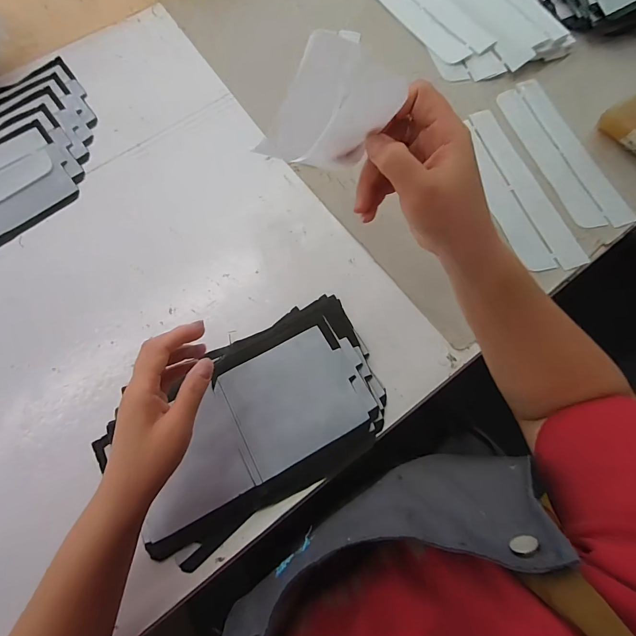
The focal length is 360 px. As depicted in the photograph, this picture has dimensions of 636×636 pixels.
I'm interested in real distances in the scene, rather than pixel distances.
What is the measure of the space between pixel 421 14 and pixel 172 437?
2.107 ft

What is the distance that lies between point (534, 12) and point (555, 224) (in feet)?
1.068

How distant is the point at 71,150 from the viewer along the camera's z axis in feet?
1.393

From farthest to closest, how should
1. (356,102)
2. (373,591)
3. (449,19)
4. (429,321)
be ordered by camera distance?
1. (449,19)
2. (429,321)
3. (373,591)
4. (356,102)

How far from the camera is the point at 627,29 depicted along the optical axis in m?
0.531

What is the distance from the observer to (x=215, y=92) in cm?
46.2

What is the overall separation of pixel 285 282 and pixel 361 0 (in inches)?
18.31

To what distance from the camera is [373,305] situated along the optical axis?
401 millimetres

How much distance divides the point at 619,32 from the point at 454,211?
58.9cm

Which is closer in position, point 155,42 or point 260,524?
point 260,524

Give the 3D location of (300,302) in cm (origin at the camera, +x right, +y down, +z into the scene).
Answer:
(-2.1, -1.9, 40.0)

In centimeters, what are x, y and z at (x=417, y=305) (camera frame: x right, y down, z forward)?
(10.7, -1.6, 40.3)

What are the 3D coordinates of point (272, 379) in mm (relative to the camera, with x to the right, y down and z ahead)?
(-47, 60, 363)

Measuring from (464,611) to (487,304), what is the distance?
186mm

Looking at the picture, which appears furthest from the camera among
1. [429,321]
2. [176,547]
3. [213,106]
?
[213,106]

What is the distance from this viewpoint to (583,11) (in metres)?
0.512

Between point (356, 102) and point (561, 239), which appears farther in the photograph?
point (561, 239)

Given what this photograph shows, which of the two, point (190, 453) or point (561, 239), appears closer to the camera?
point (190, 453)

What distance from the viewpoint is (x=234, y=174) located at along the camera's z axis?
1.448 feet

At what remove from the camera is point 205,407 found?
350mm

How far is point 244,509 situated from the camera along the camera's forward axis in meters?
0.339

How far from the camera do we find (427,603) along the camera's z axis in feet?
0.709

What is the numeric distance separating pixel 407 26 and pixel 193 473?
2.128 feet
